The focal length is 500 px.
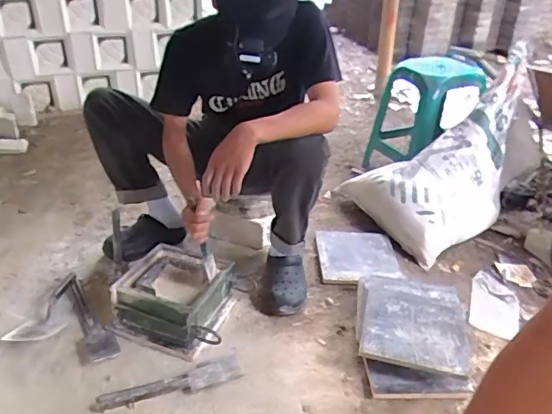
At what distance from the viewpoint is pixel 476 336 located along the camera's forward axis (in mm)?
1347

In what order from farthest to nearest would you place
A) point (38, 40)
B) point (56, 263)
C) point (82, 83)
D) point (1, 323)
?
point (82, 83)
point (38, 40)
point (56, 263)
point (1, 323)

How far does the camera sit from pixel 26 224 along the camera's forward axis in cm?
151.3

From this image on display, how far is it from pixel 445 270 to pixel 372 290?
14.15 inches

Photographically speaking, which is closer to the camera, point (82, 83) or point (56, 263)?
point (56, 263)

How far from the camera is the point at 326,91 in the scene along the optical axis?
120.1cm

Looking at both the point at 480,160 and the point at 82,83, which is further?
the point at 82,83

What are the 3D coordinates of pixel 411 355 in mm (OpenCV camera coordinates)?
(312, 342, 1158)

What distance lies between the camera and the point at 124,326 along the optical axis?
120.7cm

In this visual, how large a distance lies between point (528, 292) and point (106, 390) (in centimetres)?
123.1

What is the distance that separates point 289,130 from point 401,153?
1.380 m

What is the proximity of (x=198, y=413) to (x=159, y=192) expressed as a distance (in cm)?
64.8

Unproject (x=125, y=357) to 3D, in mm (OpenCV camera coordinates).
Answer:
(-349, 349, 1166)

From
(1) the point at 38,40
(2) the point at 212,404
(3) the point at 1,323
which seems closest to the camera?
(2) the point at 212,404

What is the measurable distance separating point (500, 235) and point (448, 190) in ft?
1.048

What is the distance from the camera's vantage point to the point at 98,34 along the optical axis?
6.354ft

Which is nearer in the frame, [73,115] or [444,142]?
[444,142]

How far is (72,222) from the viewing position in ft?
5.114

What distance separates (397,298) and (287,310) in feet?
0.969

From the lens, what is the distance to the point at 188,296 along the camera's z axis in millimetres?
1233

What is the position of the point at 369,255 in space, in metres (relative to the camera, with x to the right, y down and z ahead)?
(0.290, 0.150, 1.562)

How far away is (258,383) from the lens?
1.145 meters

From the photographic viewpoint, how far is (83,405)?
1.067 m
